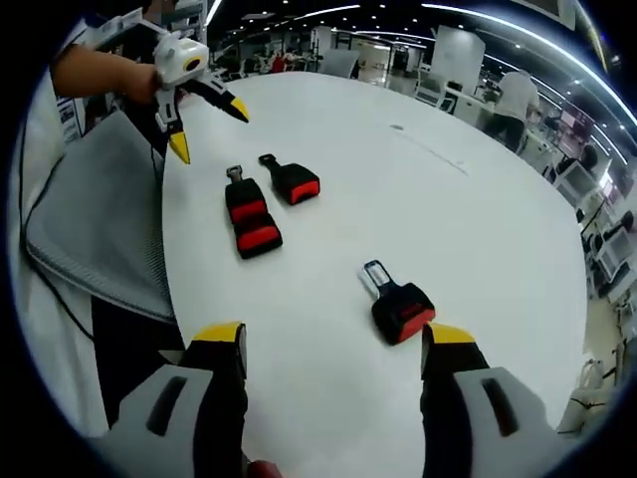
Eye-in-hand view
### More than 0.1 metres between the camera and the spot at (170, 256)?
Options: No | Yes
Yes

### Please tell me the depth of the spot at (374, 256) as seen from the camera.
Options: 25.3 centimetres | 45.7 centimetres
25.3 centimetres

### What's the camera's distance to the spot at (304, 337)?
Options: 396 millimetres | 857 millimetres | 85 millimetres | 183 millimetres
183 millimetres

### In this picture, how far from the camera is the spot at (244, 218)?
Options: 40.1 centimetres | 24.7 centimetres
24.7 centimetres

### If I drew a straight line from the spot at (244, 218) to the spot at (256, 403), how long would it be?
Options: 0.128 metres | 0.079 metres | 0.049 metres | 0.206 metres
0.206 metres

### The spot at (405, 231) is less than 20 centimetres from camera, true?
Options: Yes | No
No

